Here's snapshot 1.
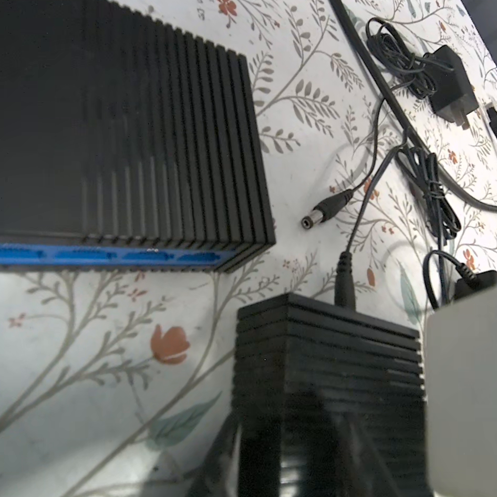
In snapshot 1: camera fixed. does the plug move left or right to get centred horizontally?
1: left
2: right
1
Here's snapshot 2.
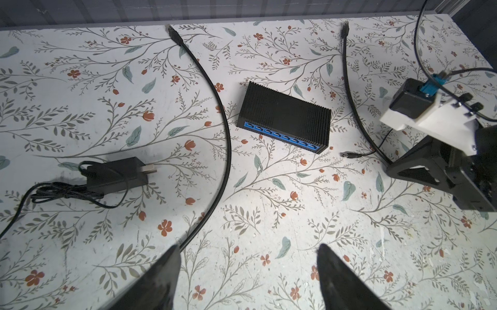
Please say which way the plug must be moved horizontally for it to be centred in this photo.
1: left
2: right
2
